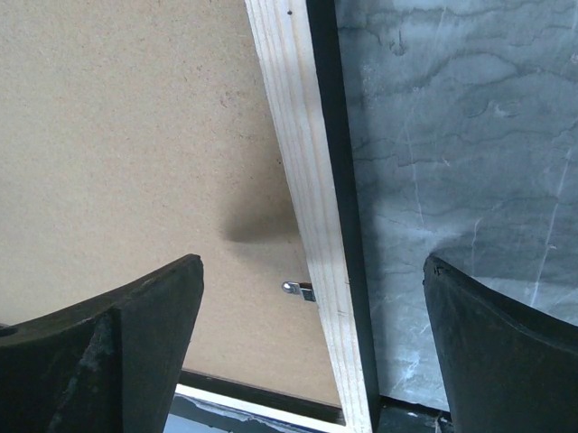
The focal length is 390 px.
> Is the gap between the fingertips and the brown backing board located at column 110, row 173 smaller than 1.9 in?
No
